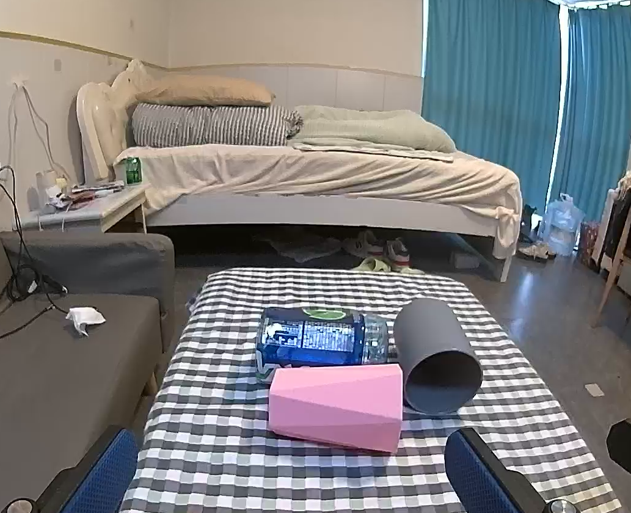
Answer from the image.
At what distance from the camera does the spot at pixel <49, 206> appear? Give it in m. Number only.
1.086

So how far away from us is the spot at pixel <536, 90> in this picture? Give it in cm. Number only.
301.9

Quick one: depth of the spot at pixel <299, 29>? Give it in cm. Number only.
271.8

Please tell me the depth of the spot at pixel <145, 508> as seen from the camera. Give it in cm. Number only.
18.9

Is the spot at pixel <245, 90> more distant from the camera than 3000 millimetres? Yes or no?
No.

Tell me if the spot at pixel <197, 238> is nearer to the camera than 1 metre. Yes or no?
No.

